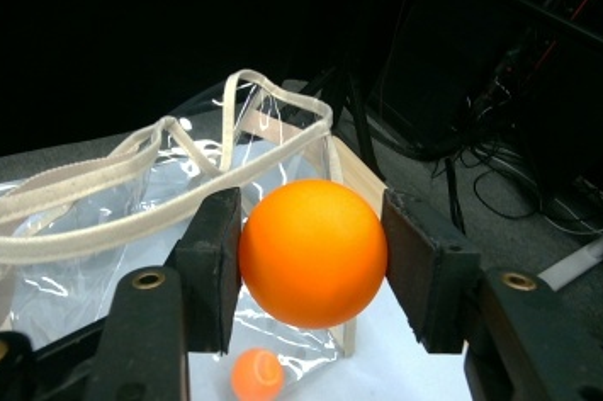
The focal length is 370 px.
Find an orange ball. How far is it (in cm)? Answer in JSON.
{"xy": [259, 372], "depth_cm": 27.1}
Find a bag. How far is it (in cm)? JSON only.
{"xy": [38, 248], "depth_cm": 12.2}
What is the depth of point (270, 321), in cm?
33.5
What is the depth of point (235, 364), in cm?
27.9
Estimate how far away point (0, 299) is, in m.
0.158
